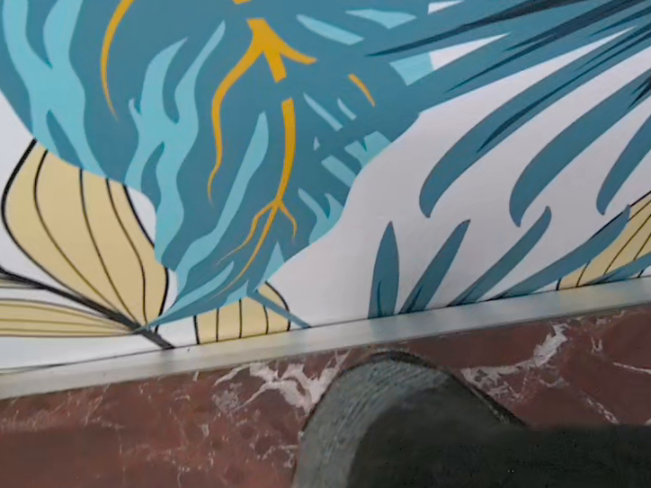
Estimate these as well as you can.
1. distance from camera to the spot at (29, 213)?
37.9 cm
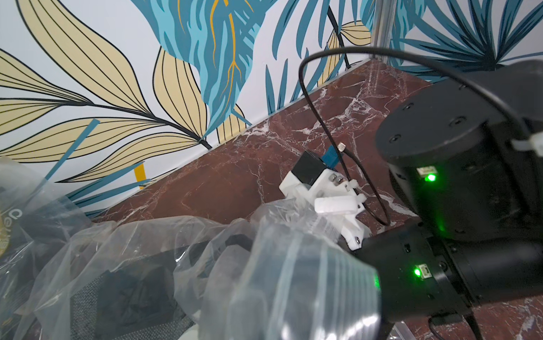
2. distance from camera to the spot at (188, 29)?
41.1 cm
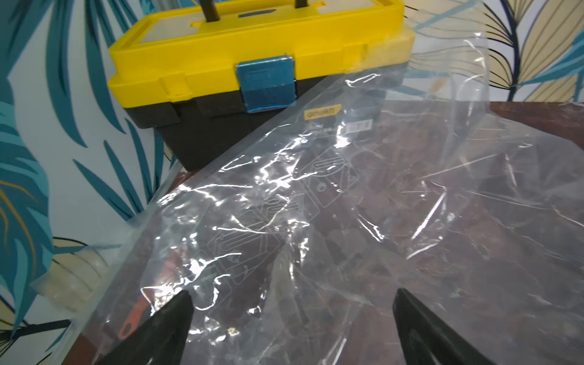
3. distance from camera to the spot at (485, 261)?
22.9 cm
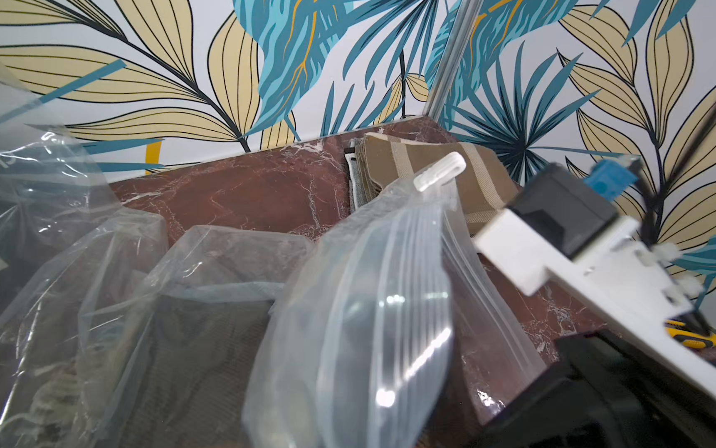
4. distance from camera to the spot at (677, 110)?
45.3 cm
